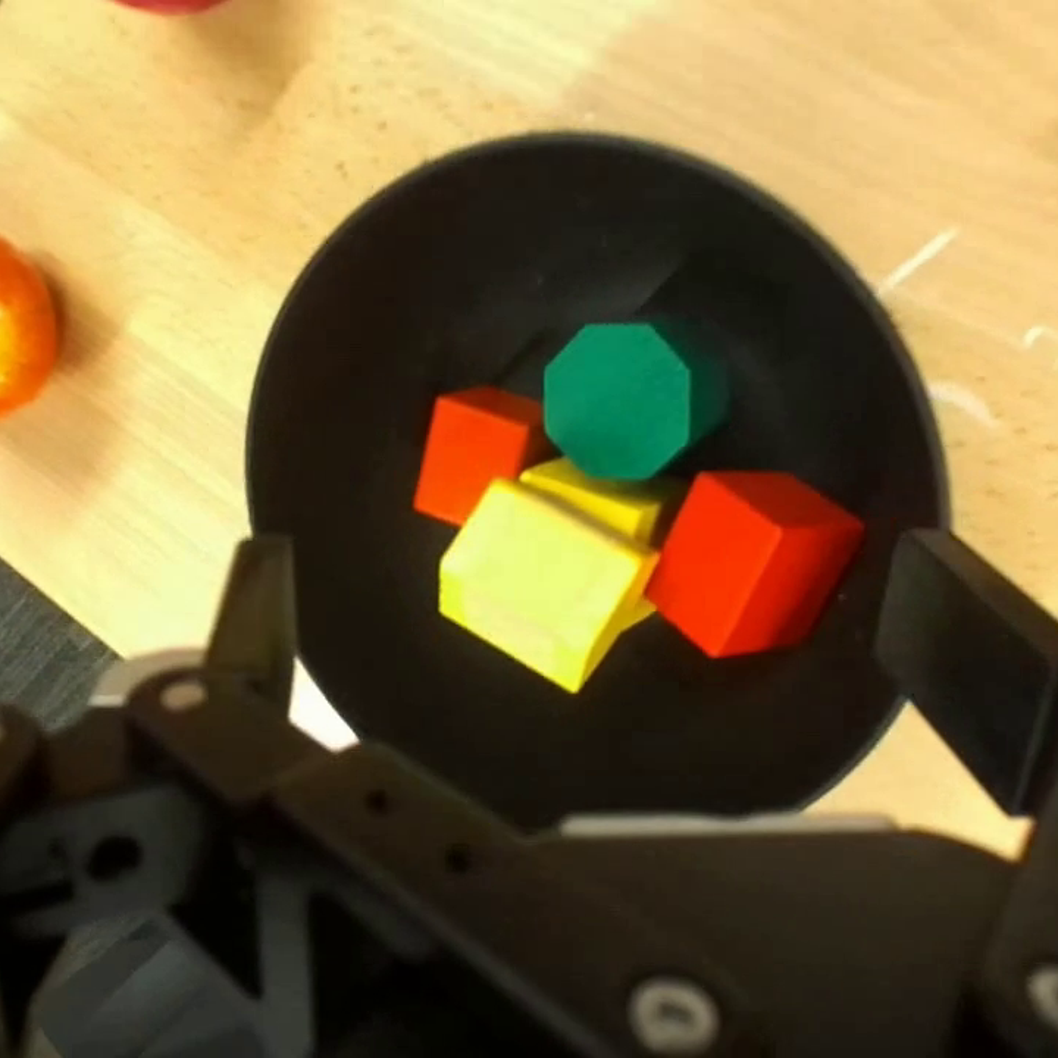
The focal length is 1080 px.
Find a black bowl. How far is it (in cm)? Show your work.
Pixel: (434, 265)
Endpoints: (247, 498), (942, 455)
Size in the image = sqrt((942 - 247)^2 + (498 - 455)^2) = 696 px
Real size: about 16.7 cm
Depth = focal length * real size / size in the image = 1080 * 16.7 / 696 = 25.9 cm
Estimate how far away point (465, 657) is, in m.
0.318
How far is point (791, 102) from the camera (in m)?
0.260
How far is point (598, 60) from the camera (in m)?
0.278
